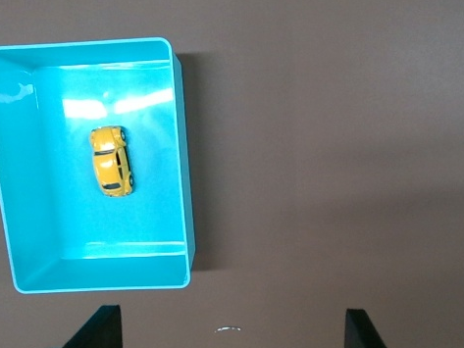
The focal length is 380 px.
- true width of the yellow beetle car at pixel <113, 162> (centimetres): 4.9
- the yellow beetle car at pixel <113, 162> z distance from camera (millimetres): 546
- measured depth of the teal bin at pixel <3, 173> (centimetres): 49.1
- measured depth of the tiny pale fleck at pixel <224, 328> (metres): 0.631
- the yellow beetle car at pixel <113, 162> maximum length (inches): 4.1
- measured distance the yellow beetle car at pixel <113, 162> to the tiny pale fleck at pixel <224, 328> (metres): 0.323
